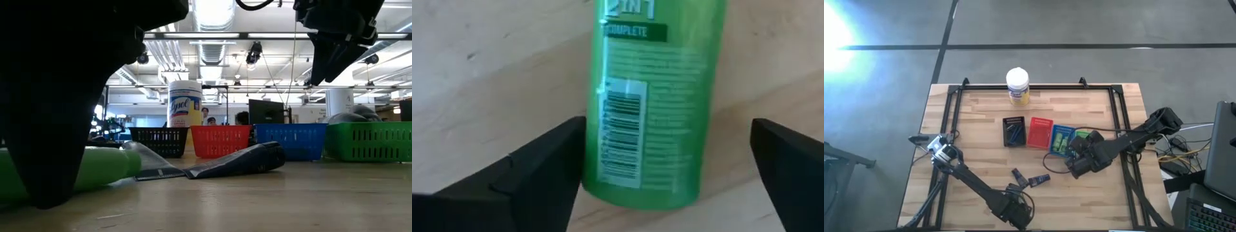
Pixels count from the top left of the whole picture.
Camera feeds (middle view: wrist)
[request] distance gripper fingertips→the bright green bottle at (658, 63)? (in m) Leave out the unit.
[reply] 0.039
